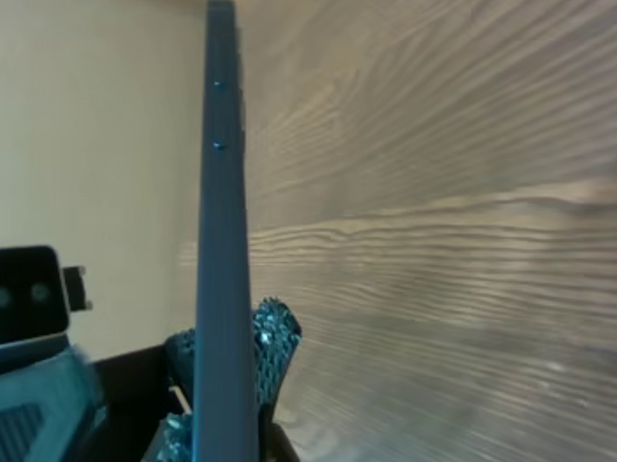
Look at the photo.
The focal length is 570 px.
The distance between the lens and the spot at pixel (x=466, y=310) is 0.321 m.
The distance between the lens and the spot at pixel (x=108, y=292) is 0.868 m.
The distance between the lens and the spot at pixel (x=505, y=259) is 0.303 m.
The distance between the lens and the spot at pixel (x=108, y=50) is 0.896 m.
